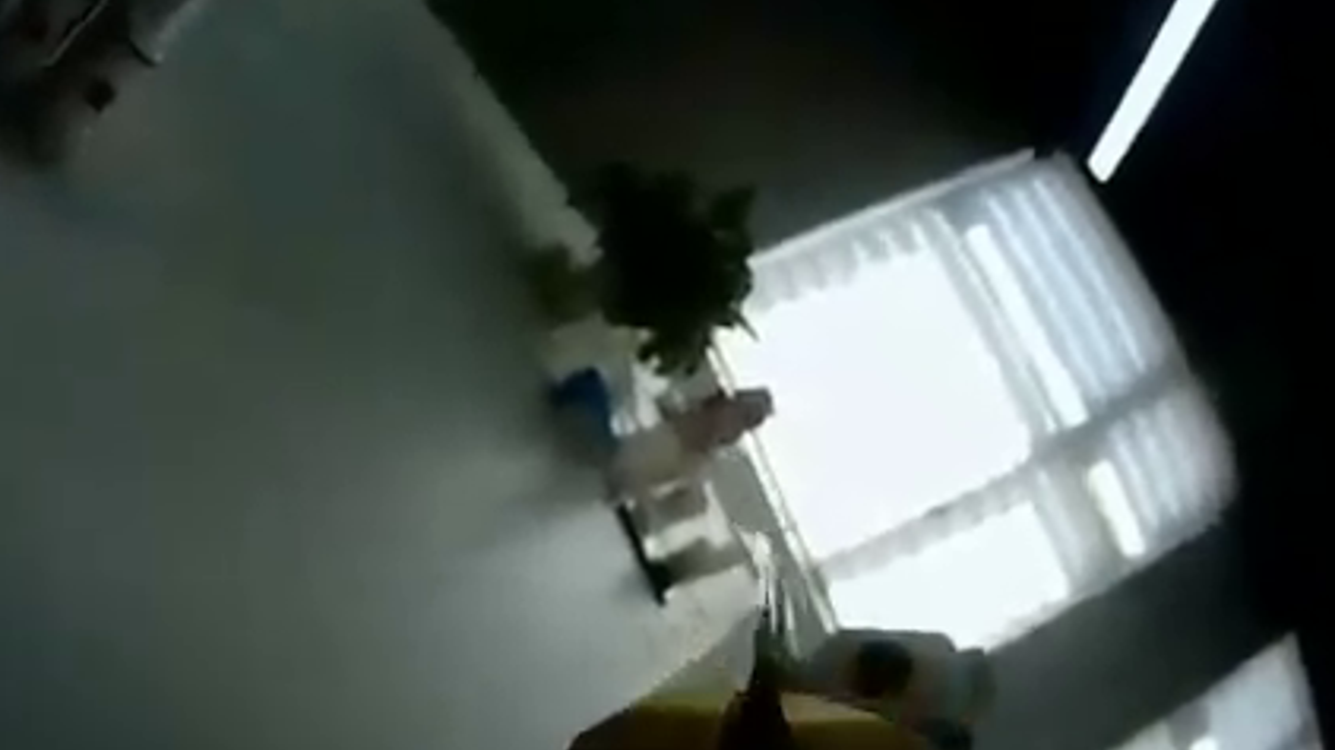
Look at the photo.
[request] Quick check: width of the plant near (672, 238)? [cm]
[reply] about 25.3 centimeters
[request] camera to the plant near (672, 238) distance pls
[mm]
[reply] about 1063 millimeters
